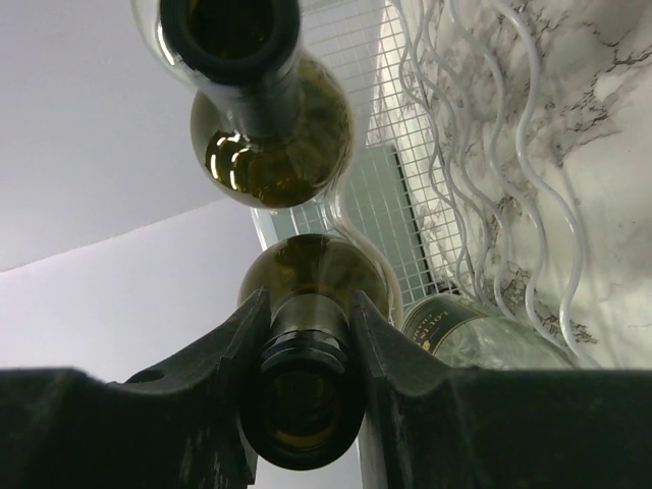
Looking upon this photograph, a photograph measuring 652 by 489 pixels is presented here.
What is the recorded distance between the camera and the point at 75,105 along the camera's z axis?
437mm

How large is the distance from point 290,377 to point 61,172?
2.008 feet

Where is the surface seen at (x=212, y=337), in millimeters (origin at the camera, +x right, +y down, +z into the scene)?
(-29, 22, 98)

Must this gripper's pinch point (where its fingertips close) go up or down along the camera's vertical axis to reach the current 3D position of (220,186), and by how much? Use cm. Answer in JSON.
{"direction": "up", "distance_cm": 4.8}

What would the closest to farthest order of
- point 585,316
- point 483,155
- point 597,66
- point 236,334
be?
point 236,334, point 597,66, point 585,316, point 483,155

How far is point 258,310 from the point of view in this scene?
120mm

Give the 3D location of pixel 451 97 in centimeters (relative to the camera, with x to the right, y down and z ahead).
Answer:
(9.7, -11.8, 31.3)

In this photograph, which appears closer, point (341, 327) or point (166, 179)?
point (341, 327)

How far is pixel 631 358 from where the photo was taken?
19.5cm

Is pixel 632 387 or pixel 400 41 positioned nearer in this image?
pixel 632 387

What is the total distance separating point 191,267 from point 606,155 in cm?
80.1

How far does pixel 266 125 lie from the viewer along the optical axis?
12.4 centimetres

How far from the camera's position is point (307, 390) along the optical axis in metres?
0.093

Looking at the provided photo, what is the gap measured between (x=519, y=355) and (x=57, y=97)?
49.3 centimetres

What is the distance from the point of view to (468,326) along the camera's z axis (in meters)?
0.262

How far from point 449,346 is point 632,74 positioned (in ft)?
0.573

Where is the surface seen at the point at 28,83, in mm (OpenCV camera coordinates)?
(-294, -161, 386)

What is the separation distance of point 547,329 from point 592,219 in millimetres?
96

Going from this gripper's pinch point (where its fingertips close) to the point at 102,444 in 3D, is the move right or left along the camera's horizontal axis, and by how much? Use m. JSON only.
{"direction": "left", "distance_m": 0.019}

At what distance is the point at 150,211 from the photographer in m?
0.798

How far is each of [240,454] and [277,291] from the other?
0.265ft

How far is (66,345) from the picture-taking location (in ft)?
2.783

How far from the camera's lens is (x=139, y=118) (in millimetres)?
496

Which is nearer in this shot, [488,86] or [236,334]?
[236,334]

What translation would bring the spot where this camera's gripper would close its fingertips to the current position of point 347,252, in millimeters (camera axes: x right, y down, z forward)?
(15, -17, 36)

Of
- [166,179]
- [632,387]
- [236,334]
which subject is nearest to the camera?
[632,387]

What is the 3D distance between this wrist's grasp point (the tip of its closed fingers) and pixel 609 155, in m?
0.141
